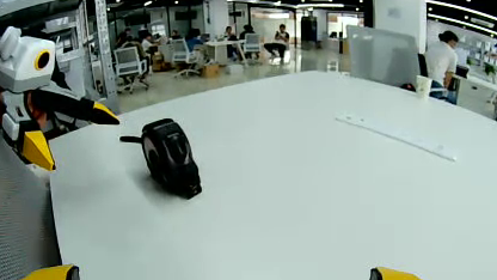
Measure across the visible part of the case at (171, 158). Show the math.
Real span ≈ 11.3 cm
Edge pixels: (145, 126), (200, 192)
Apparent span = √((200 − 145)² + (192 − 126)²) = 86 px
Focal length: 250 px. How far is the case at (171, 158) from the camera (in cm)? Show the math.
Depth = focal length × real span / apparent span = 250 × 11.3 / 86 = 32.8 cm
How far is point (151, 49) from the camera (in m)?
5.079
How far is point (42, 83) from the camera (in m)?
0.267
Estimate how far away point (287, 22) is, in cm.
522.6
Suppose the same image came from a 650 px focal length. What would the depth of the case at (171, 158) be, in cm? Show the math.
Depth = focal length × real span / apparent span = 650 × 11.3 / 86 = 85.4 cm
